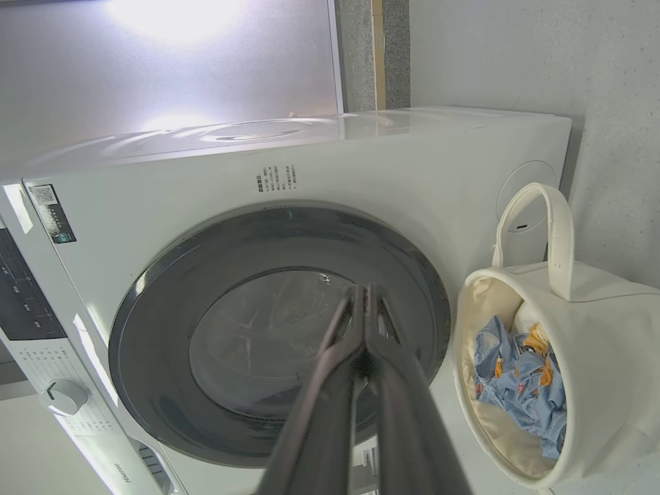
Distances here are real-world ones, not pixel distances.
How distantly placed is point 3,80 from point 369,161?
1.038 metres

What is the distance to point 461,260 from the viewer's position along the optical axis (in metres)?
0.507

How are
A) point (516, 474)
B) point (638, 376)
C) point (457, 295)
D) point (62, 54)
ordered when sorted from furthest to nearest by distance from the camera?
point (62, 54) > point (457, 295) > point (516, 474) > point (638, 376)

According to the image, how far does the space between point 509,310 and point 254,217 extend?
16.40 inches

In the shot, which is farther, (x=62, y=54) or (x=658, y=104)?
(x=62, y=54)

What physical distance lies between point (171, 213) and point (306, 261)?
0.167 metres

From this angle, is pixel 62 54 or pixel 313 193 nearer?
pixel 313 193

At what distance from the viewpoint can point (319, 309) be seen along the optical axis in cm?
53.3

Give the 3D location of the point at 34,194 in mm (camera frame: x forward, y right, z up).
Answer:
(388, -319, 57)

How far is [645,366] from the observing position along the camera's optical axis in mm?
324

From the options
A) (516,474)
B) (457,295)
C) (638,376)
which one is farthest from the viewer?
(457,295)

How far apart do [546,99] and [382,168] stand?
364 mm

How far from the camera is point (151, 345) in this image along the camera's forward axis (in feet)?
1.507

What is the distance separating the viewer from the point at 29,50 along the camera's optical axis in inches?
34.41

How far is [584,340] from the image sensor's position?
1.052 ft

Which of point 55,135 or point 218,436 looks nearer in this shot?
point 218,436

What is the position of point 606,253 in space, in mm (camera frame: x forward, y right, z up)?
(456, 409, -9)

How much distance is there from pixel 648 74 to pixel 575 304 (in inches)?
12.28

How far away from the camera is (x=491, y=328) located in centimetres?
51.2

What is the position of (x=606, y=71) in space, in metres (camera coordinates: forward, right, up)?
(0.426, 0.387, 0.249)

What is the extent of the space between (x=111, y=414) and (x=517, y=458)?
1.964 feet

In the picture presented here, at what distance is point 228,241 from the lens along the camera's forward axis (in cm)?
40.0

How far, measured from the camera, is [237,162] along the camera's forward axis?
401mm
